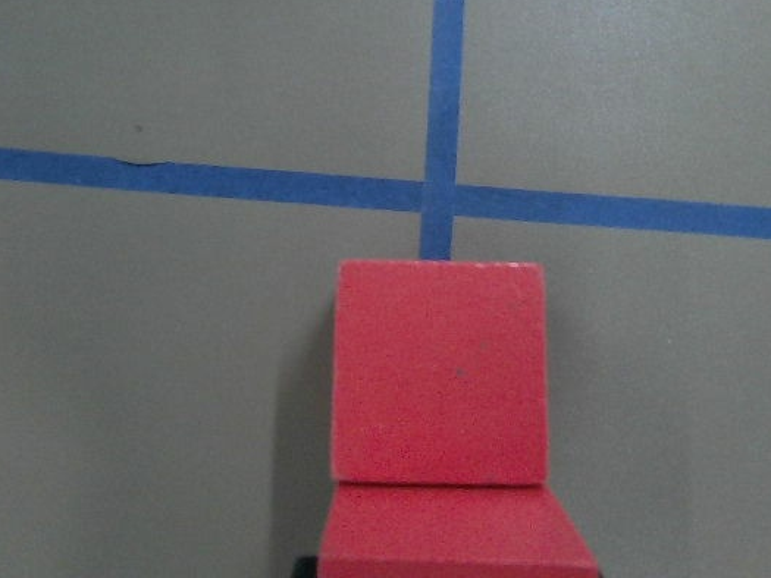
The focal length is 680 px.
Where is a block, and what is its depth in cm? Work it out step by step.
Position in the image: (439, 342)
Endpoints: (439, 261), (439, 483)
Apparent size = 483 − 261 = 222 px
Real size ≈ 5.0 cm
Distance = focal length × real size / apparent size = 680 × 5.0 / 222 = 15.3 cm
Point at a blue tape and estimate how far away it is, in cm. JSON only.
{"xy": [442, 97], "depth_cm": 21.8}
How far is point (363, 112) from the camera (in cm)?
21.7
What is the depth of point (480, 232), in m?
0.212
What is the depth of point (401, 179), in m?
0.214
